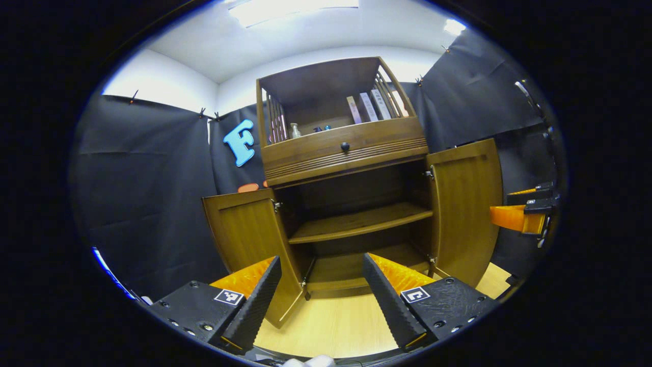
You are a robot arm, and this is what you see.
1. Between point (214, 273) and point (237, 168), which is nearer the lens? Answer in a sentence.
Of point (237, 168) and point (214, 273), nearest the camera position is point (214, 273).
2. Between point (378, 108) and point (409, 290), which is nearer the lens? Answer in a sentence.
Of point (409, 290) and point (378, 108), nearest the camera position is point (409, 290).
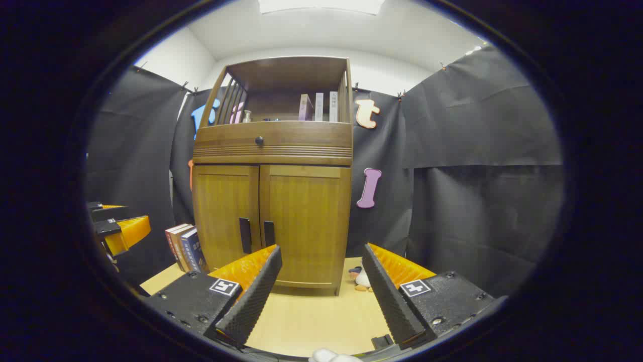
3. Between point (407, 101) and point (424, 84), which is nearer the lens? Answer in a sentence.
Of point (424, 84) and point (407, 101), nearest the camera position is point (424, 84).
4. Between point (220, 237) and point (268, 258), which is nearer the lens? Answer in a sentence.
Of point (268, 258) and point (220, 237), nearest the camera position is point (268, 258).
